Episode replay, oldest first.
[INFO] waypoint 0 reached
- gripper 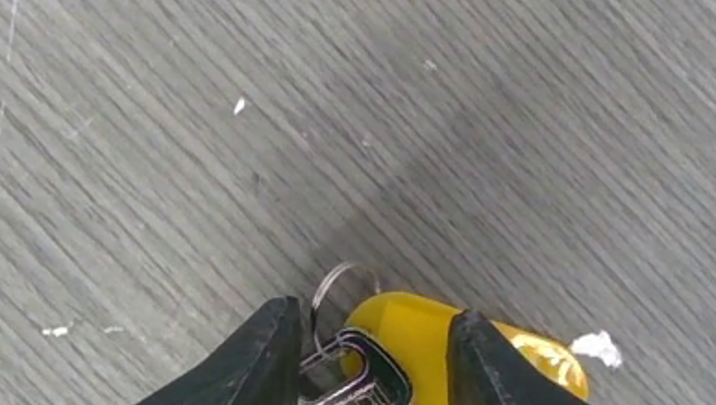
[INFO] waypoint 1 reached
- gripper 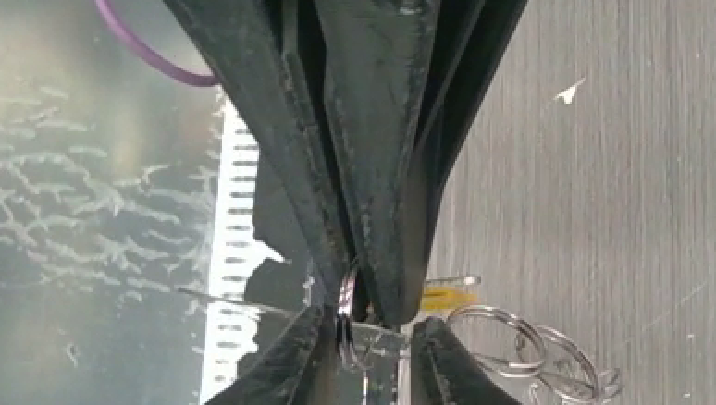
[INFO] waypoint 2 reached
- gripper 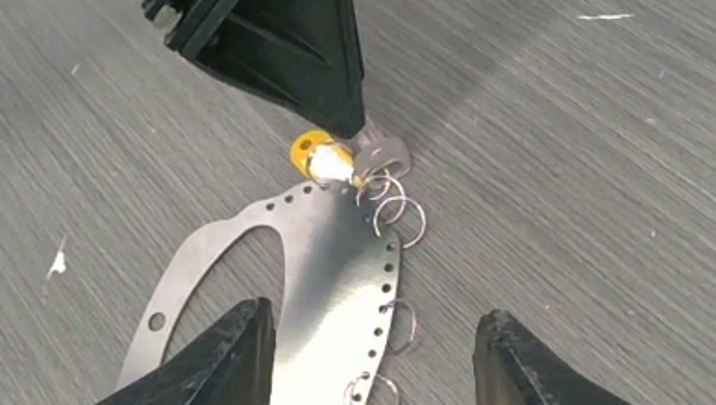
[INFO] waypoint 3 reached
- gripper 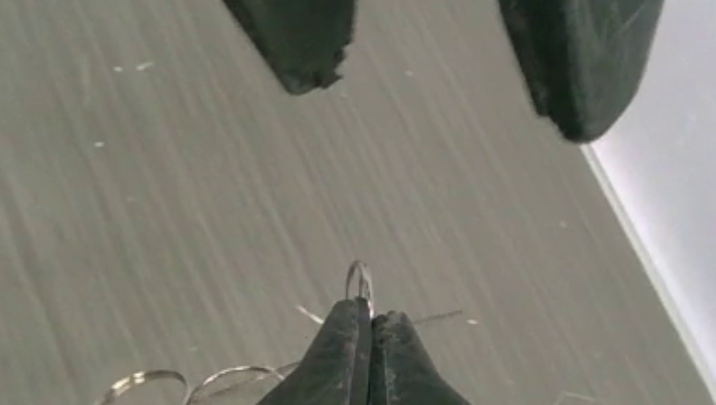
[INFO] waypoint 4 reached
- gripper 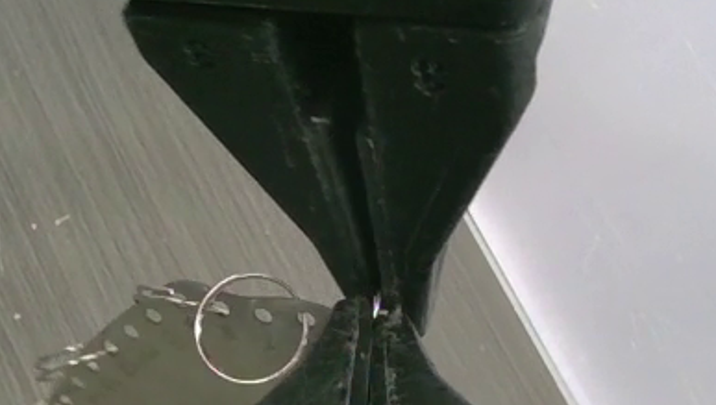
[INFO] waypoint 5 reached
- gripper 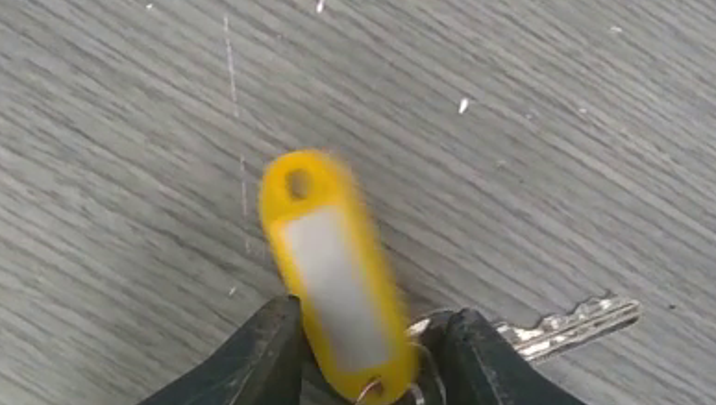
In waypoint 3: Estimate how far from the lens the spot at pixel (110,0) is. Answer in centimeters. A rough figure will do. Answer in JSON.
{"estimate_cm": 51}

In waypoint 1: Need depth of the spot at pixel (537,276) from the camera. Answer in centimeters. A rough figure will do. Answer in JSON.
{"estimate_cm": 49}

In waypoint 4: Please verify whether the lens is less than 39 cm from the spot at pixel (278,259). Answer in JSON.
{"estimate": false}

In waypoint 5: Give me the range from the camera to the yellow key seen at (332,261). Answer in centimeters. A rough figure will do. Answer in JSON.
{"estimate_cm": 14}

